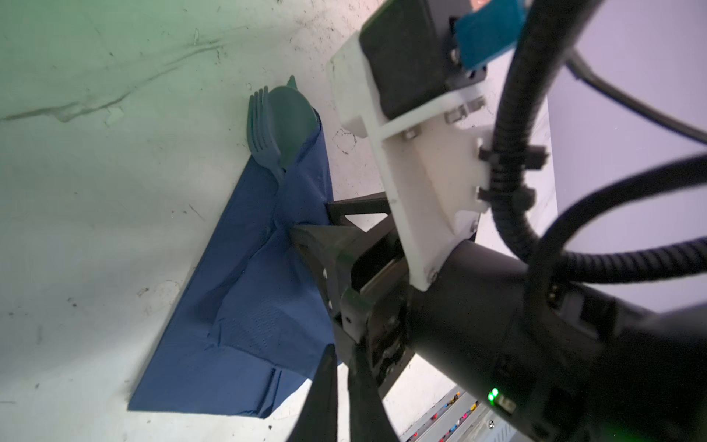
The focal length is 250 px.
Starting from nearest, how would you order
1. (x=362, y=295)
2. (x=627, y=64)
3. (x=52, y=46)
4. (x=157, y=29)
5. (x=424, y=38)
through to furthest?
(x=424, y=38) < (x=362, y=295) < (x=52, y=46) < (x=157, y=29) < (x=627, y=64)

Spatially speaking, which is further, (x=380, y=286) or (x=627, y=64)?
(x=627, y=64)

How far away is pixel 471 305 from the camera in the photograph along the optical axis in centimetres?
9.3

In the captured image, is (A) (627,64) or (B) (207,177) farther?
(A) (627,64)

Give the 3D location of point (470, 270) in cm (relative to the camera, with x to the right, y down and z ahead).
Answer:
(5.0, 2.0, 10.0)

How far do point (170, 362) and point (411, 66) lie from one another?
7.08 inches

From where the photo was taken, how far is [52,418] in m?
0.114

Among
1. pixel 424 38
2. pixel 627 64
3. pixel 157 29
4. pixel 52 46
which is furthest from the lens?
pixel 627 64

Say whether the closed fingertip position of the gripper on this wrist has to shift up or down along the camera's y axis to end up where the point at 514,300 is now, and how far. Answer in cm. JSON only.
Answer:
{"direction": "up", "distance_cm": 2.3}

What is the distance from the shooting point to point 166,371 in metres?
0.138

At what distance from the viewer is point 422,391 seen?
0.858 ft

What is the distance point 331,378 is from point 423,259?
0.051 meters

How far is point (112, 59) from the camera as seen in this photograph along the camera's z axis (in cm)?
13.2

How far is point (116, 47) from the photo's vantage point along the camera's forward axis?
0.435 ft

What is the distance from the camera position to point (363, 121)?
87 mm

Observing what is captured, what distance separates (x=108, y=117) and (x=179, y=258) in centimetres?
7.8

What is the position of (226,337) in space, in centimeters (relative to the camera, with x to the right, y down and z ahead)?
(-7.5, 7.0, 15.6)

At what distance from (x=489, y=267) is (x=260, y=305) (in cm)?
13.8

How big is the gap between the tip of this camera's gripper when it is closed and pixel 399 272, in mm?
38

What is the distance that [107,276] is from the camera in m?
0.127

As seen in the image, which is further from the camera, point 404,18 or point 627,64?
point 627,64

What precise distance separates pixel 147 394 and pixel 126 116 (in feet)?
0.463

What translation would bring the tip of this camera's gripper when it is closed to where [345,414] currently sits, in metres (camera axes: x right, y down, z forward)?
(0.000, 0.103, 0.113)

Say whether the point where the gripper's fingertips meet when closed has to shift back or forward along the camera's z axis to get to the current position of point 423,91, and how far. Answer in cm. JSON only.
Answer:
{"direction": "back", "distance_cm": 2.1}

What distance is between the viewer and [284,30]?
188mm

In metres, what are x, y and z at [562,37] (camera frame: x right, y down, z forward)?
(0.048, -0.038, 0.056)

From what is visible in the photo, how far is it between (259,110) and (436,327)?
0.158m
